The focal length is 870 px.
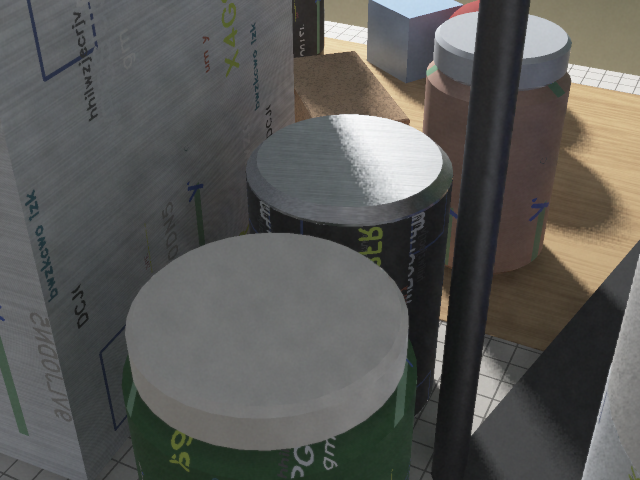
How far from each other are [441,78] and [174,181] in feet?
0.435

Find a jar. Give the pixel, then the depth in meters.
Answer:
(270, 365), 0.215 meters

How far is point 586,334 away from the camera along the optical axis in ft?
1.254

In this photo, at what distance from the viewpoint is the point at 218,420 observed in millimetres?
206

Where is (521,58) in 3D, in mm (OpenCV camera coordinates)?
(53, -48, 229)

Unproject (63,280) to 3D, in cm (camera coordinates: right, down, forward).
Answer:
(-8.3, 1.3, 28.0)

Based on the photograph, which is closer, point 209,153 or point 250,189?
point 250,189

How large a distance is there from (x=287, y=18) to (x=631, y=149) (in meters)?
0.253

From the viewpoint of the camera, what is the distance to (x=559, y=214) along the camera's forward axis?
0.475 metres

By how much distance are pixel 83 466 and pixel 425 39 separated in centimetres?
39.6

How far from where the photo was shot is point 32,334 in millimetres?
286

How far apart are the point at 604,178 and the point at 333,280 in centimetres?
31.2

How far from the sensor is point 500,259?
16.47 inches

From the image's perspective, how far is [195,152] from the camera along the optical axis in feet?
1.126

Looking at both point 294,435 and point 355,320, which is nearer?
point 294,435

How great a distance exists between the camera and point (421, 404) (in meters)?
0.349

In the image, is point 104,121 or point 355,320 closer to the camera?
point 355,320

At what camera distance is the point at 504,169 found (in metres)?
0.247
